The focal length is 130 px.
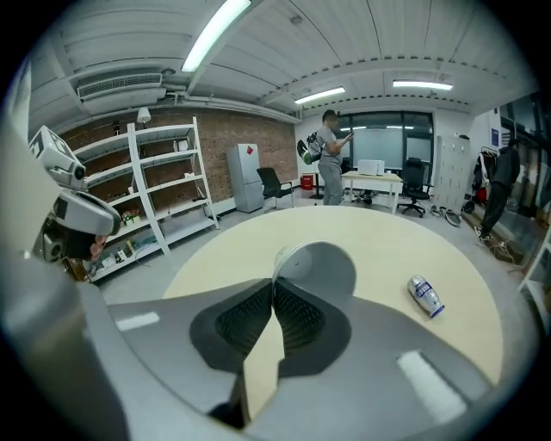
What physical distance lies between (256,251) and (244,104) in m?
3.394

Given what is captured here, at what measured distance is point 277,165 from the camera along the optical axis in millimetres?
4188

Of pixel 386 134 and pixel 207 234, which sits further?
pixel 386 134

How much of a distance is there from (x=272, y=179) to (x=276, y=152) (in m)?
2.208

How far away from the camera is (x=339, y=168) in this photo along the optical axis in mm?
1669

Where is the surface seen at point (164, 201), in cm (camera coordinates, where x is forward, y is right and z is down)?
(205.6, -213.4, -28.3)

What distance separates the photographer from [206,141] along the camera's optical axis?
7.998 feet

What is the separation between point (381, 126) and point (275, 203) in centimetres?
410.0

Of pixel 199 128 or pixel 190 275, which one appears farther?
pixel 199 128

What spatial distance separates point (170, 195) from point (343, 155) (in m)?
5.066

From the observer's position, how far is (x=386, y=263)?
0.962 feet

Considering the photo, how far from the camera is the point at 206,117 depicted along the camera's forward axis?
228.6 cm

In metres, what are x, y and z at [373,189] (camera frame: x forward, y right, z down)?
(3.491, 3.015, -0.836)

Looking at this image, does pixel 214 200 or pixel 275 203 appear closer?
pixel 214 200

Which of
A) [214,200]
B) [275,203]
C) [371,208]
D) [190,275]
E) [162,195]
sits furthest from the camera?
[275,203]

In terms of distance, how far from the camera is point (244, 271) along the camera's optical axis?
1.147ft

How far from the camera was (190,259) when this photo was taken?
405 mm

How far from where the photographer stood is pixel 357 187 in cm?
380.7

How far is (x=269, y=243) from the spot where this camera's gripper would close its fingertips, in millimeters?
366

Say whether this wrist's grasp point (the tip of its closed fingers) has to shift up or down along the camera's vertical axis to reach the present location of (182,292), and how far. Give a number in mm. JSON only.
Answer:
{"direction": "down", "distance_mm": 150}

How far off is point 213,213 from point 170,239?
2.907 feet

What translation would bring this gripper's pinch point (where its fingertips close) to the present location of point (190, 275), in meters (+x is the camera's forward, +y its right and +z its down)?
(0.232, -0.254, 0.125)

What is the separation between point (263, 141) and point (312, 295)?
165.53 inches

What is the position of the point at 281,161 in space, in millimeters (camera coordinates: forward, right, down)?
(4283, 164, -1895)

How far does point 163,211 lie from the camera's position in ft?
5.890

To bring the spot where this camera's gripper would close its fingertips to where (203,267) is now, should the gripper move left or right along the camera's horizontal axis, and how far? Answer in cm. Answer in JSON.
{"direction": "left", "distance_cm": 22.4}

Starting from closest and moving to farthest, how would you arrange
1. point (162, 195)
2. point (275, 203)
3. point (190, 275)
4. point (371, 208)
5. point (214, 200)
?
point (190, 275) < point (162, 195) < point (371, 208) < point (214, 200) < point (275, 203)
